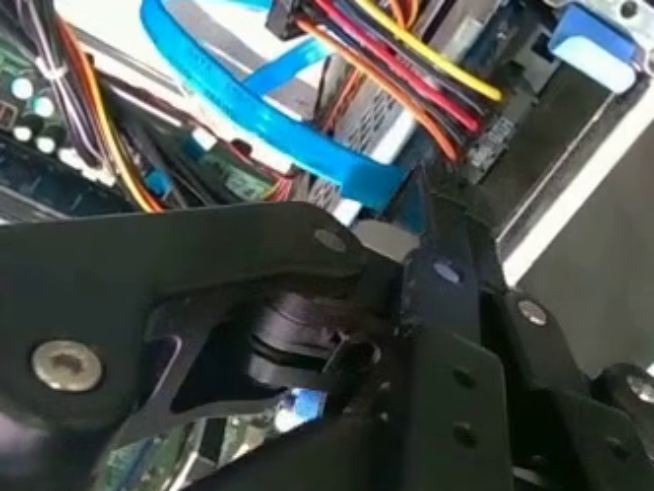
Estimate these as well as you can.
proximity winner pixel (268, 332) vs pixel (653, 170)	pixel (268, 332)
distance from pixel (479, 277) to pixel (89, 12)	23.5 cm
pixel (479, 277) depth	12.9 cm
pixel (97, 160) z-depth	27.9 cm
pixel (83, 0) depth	30.7 cm
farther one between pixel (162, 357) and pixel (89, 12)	pixel (89, 12)
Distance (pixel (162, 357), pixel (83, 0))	24.7 cm
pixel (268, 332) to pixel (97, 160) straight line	19.1 cm
